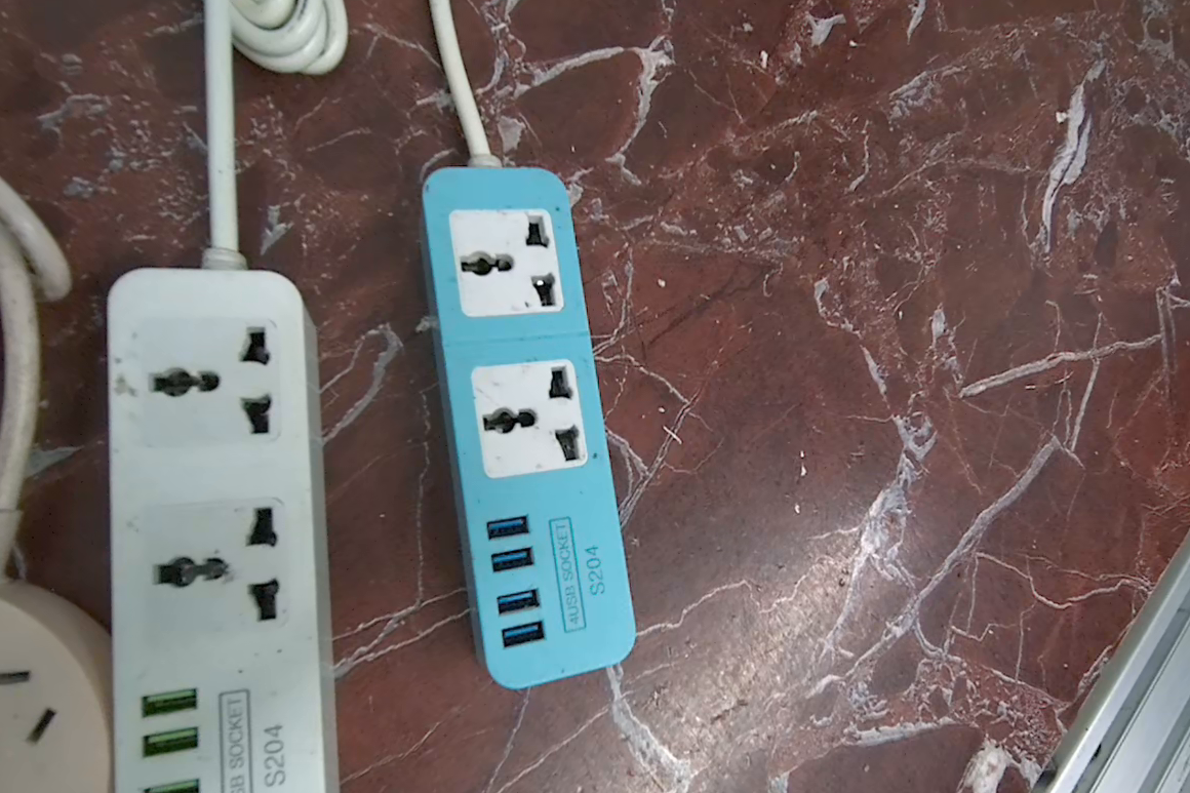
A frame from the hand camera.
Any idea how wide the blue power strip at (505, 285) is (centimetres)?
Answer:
4.9
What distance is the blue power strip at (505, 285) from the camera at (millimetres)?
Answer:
229
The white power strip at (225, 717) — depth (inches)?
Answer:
7.3
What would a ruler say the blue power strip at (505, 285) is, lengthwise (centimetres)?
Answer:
15.9
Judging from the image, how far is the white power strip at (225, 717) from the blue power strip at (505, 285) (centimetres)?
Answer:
14.3
